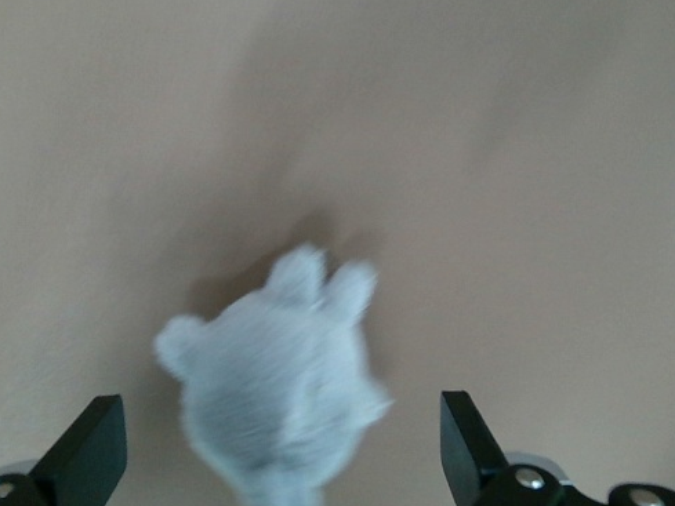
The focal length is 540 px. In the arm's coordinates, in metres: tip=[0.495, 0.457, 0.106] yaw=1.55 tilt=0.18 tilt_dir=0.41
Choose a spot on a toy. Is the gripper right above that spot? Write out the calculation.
Toy: at (280, 399)
Going straight down, the gripper lands at: (280, 318)
Offset right in the image ≈ -0.001 m
Offset up in the image ≈ -0.024 m
Image right, in the arm's axes = (cos(yaw), sin(yaw)) = (cos(1.55), sin(1.55)) = (0.021, 1.000)
Image up, in the arm's axes = (-sin(yaw), cos(yaw)) = (-1.000, 0.021)
Move = offset right × image right + offset up × image up = -0.001 × (0.021, 1.000) + (-0.024) × (-1.000, 0.021) = (0.024, -0.002) m
New position = tip + move = (0.495, 0.457) + (0.024, -0.002) = (0.519, 0.455) m
Distance to move = √(0.024² + (-0.002)²) = 0.024 m
Lined up (within 0.02 m)? 0.024 ≥ 0.02, so no
